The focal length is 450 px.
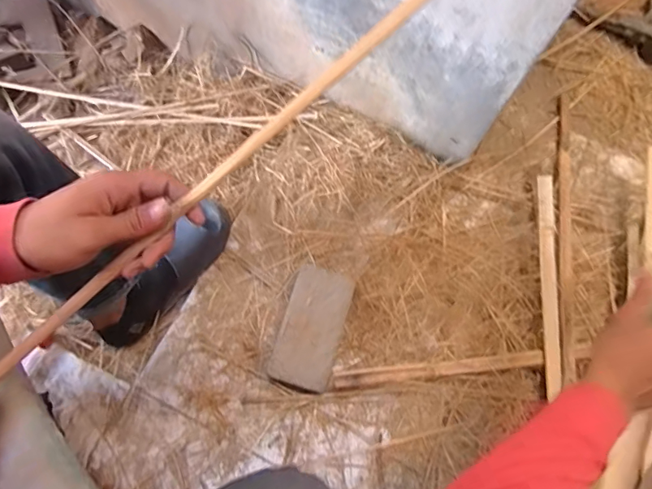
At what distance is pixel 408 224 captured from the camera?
0.92 m

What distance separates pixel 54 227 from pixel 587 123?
1.10 metres

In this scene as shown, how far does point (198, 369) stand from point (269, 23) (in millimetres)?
651

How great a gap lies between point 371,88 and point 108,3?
64.8cm

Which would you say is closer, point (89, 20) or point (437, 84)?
point (437, 84)

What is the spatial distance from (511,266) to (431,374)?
28.1 centimetres

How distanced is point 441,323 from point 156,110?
0.73 m

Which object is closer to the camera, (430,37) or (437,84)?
(430,37)

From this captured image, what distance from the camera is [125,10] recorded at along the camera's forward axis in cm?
101.6

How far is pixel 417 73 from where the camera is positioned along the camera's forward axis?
782 mm

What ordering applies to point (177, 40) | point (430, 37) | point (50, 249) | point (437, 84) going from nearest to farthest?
point (50, 249)
point (430, 37)
point (437, 84)
point (177, 40)

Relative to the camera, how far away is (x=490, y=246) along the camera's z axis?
3.006 ft

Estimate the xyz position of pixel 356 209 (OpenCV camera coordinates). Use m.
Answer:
(0.063, -0.072, 0.926)

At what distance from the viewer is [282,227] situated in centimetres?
89.8

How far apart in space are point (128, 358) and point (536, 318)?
2.482 ft

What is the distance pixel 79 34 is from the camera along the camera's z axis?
3.494 feet

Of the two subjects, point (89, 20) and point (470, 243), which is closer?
point (470, 243)

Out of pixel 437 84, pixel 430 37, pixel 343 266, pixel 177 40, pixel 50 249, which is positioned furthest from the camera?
pixel 177 40

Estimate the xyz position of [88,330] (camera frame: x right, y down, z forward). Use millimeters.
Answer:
(-449, 162, 852)

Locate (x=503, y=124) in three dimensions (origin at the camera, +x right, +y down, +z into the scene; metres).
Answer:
(0.404, -0.272, 1.037)

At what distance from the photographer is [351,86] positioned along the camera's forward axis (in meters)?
0.89

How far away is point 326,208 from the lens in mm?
933

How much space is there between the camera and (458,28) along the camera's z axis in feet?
2.19
